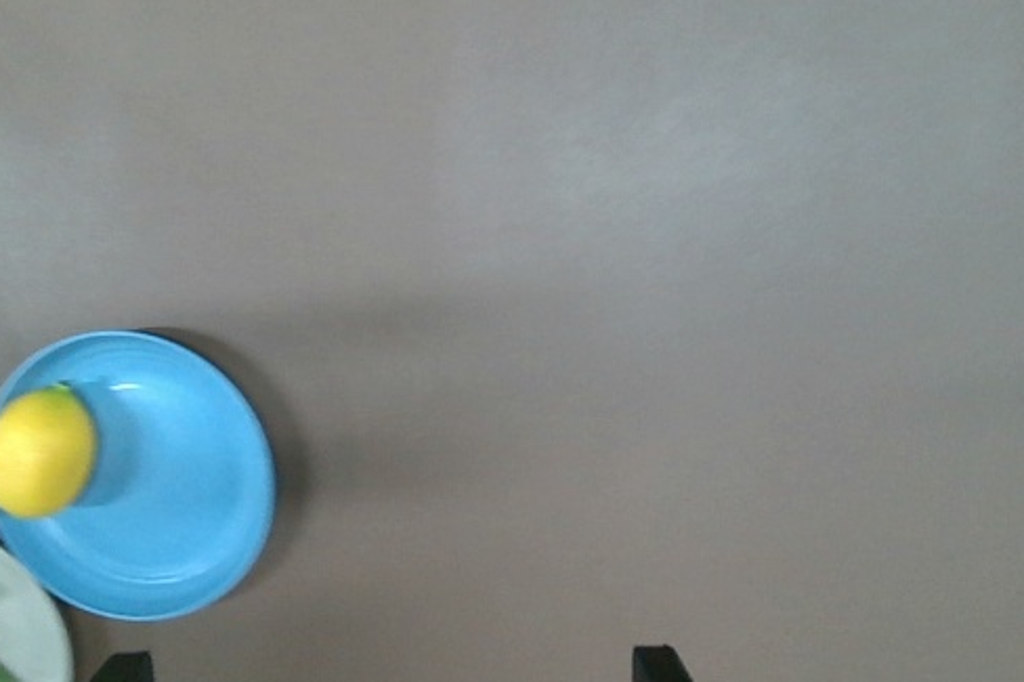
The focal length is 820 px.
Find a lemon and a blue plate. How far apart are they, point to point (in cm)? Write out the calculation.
Lemon: at (36, 454), depth ≈ 49.7 cm
Blue plate: at (166, 527), depth ≈ 55.0 cm
Gap in the image plane ≈ 8.3 cm
Depth gap = 55.0 - 49.7 = 5.3 cm
Total distance = sqrt(gap in the image plane^2 + depth gap^2) = sqrt(8.3^2 + 5.3^2) = 9.8 cm
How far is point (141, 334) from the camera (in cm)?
51.6
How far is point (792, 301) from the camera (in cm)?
49.9
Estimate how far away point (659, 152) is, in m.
0.492
